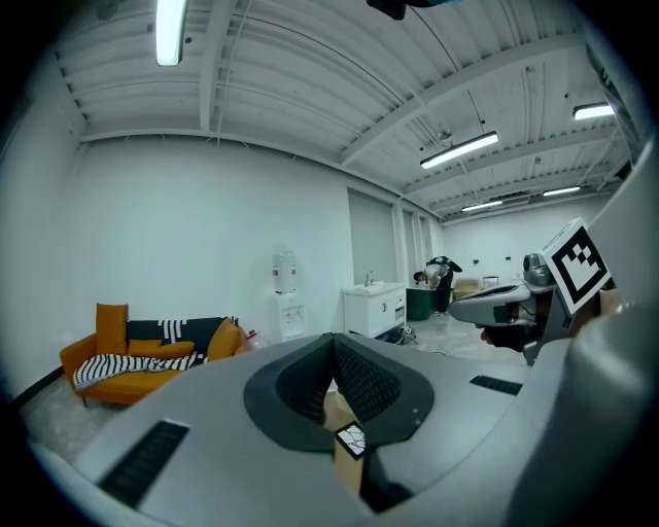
[request] I need to know which of the spot at pixel 254,346 and the spot at pixel 410,343 is farther from the camera.
[reply] spot at pixel 410,343
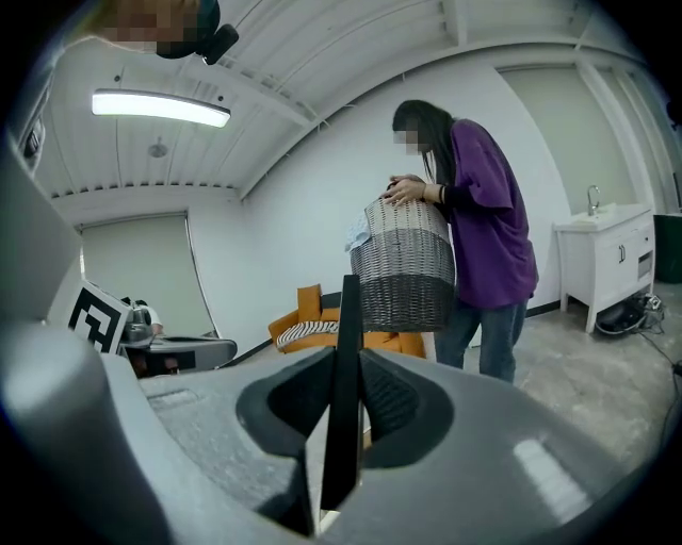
[request] I need to know which of the spot at pixel 405,318 and the spot at pixel 246,131 is farther from the camera.
[reply] spot at pixel 246,131
